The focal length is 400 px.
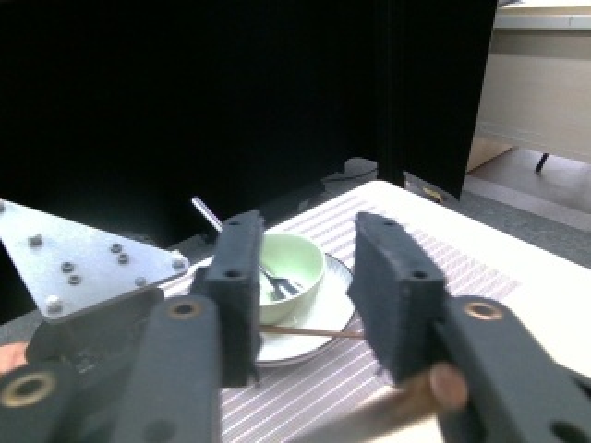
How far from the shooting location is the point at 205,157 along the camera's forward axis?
137.0 centimetres

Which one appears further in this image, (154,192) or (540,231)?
(540,231)

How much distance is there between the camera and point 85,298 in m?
0.157

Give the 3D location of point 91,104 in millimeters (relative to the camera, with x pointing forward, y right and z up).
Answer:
(1077, -568, 326)

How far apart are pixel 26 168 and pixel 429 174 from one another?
140.8cm

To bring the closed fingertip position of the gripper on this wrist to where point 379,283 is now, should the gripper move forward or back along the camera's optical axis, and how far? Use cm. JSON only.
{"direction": "back", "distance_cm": 2.3}

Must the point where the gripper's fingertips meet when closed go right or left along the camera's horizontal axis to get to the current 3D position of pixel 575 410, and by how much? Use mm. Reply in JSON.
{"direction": "right", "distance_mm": 33}

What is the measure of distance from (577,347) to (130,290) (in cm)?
40.4

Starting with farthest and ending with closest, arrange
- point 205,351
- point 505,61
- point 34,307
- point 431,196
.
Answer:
point 431,196, point 505,61, point 34,307, point 205,351

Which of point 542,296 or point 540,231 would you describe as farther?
point 540,231

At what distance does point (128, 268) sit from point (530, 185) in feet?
6.613

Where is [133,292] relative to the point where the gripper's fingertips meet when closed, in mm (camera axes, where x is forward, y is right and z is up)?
(54, -71, -24)

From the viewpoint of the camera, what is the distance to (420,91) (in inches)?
59.37

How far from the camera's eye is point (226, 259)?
0.086 meters

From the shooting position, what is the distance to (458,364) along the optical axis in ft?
0.223

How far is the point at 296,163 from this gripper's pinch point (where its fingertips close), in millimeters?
1551

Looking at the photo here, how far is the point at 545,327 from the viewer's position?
406mm

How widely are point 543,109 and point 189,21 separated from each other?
4.202 ft

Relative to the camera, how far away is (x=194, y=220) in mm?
1458

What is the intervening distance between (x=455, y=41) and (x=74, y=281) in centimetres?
142.9

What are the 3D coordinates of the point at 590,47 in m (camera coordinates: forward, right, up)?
(1.311, 0.926, 0.551)

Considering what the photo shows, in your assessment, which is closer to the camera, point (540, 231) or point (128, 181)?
point (128, 181)

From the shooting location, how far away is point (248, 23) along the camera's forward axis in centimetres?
126.4

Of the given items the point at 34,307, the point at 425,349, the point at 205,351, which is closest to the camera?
the point at 205,351

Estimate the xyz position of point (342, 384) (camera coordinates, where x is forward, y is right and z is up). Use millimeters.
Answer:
(380, 44, -154)

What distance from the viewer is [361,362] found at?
39.7 cm

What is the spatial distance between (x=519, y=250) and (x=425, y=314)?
49.4cm
